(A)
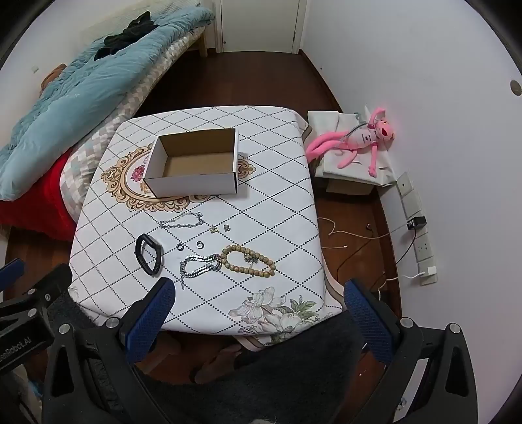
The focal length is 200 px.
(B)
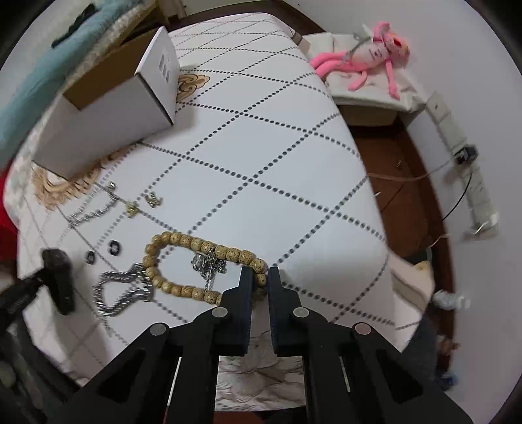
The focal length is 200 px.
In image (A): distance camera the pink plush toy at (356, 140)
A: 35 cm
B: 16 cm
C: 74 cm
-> C: 74 cm
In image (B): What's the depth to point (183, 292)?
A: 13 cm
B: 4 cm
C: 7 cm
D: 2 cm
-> A: 13 cm
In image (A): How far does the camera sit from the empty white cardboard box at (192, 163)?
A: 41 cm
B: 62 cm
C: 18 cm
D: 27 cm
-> A: 41 cm
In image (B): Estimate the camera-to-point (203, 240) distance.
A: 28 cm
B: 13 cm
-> B: 13 cm
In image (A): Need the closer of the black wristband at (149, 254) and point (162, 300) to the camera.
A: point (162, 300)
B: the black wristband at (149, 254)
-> A: point (162, 300)
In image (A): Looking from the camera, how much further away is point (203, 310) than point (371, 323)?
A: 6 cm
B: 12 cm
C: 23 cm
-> C: 23 cm
